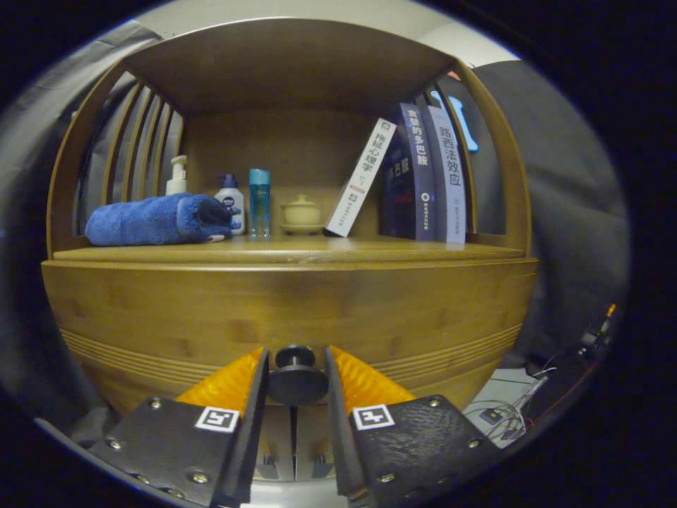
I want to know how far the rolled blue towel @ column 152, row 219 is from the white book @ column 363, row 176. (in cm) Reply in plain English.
The 3D distance between the rolled blue towel @ column 152, row 219 and the white book @ column 363, row 176 comes to 29.7 centimeters.
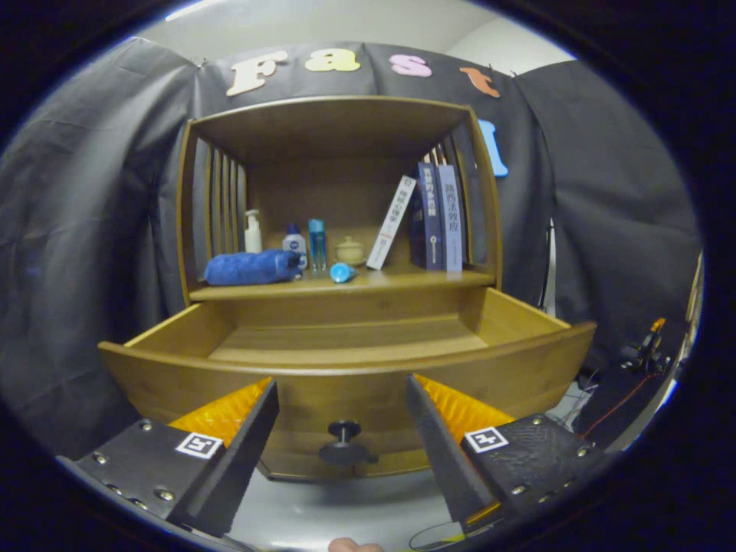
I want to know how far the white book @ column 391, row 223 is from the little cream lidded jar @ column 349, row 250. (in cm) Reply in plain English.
The 3D distance between the white book @ column 391, row 223 and the little cream lidded jar @ column 349, row 250 comes to 13.1 centimeters.
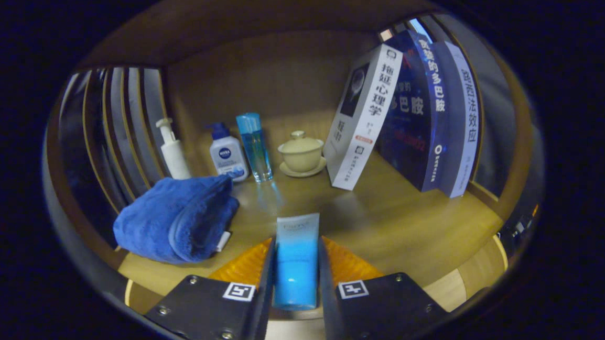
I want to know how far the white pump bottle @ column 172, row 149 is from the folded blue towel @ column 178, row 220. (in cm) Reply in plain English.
The 3D distance between the white pump bottle @ column 172, row 149 and the folded blue towel @ column 178, row 220 comes to 20.3 centimeters.
